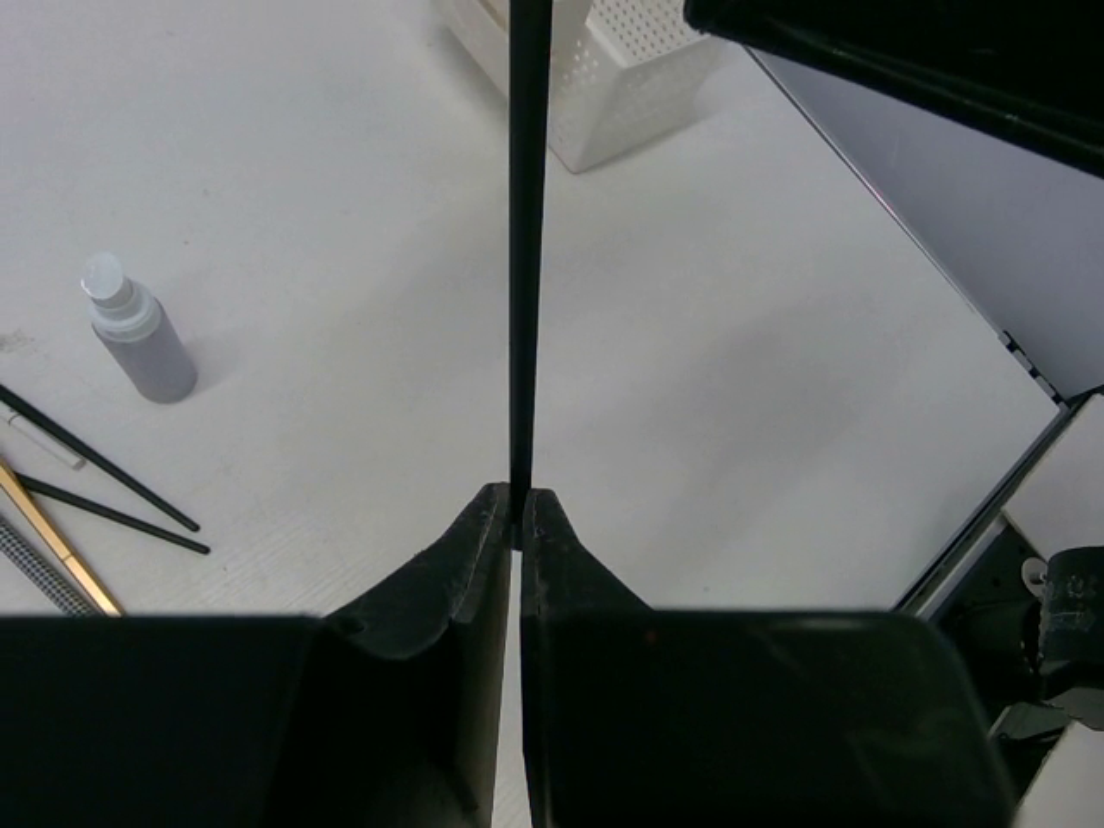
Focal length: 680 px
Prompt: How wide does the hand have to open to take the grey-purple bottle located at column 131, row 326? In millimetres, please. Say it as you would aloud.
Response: Thirty-one millimetres.

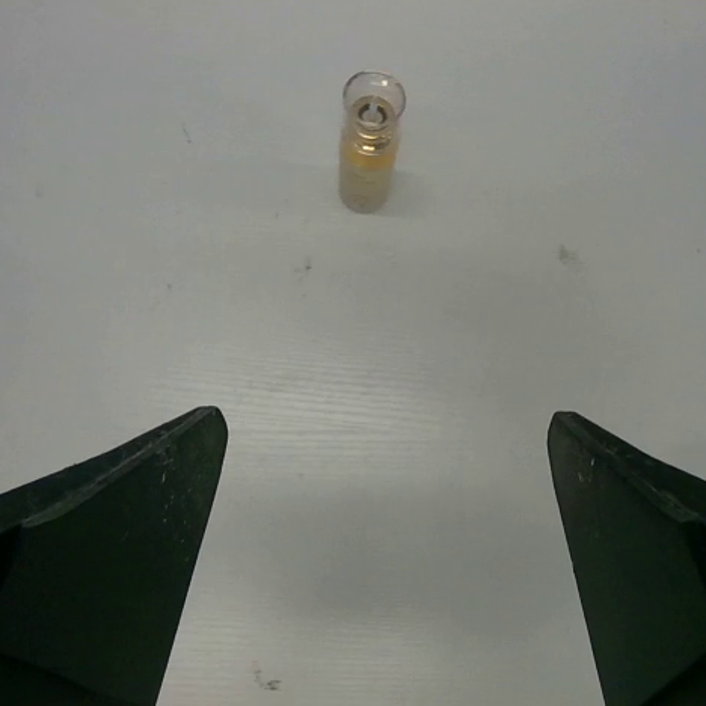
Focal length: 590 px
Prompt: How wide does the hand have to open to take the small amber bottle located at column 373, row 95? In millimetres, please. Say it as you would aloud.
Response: Thirty-four millimetres.

